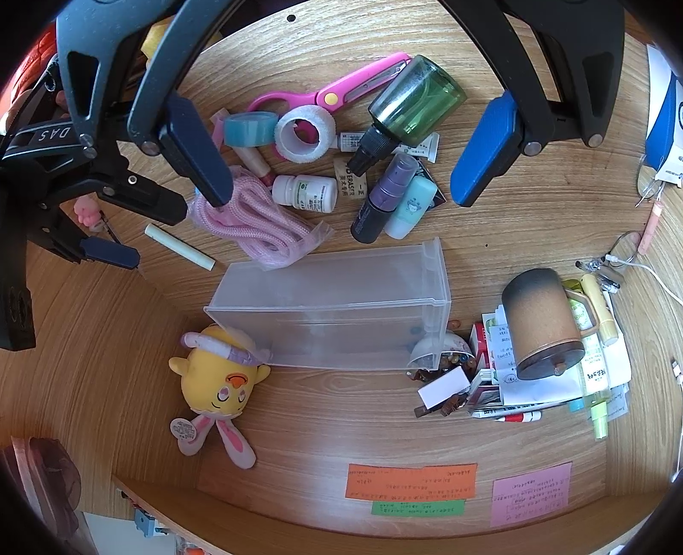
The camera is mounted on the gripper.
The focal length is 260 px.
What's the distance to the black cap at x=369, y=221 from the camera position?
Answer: Depth: 8.3 in.
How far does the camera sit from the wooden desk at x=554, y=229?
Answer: Approximately 8.2 in.
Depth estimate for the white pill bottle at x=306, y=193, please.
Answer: I'd say 7.6 in.
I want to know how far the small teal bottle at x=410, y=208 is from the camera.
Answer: 7.9 in.
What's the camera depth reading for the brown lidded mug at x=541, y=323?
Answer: I'd say 8.4 in.
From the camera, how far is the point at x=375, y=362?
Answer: Looks like 13.4 in.
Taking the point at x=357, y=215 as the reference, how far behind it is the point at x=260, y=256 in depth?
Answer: That's about 1.4 in.
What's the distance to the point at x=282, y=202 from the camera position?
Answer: Roughly 8.0 in.
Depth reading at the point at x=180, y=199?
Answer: Estimated at 4.8 in.
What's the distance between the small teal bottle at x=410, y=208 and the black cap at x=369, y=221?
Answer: Roughly 1.4 in in a straight line.
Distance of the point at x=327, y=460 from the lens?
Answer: 14.6 in.
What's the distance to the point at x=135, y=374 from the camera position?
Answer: Somewhere near 12.6 in.
